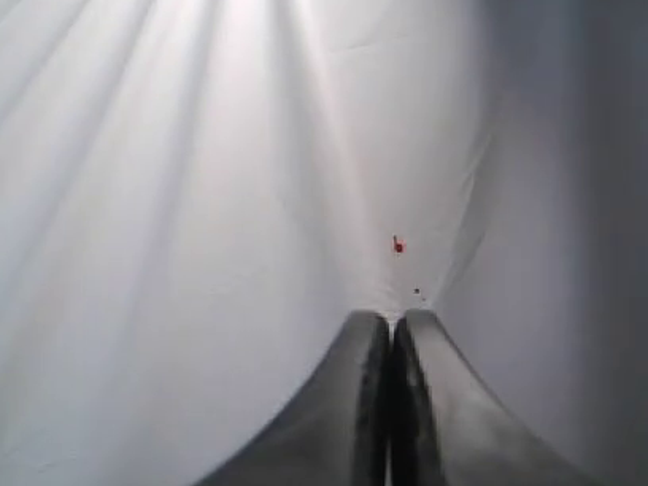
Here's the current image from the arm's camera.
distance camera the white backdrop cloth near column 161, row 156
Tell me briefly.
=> Around 39.3 inches.
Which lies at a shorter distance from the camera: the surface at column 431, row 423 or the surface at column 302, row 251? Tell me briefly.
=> The nearer one is the surface at column 431, row 423.
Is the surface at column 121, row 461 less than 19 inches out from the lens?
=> no
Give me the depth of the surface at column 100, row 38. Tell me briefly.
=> Around 39.6 inches.
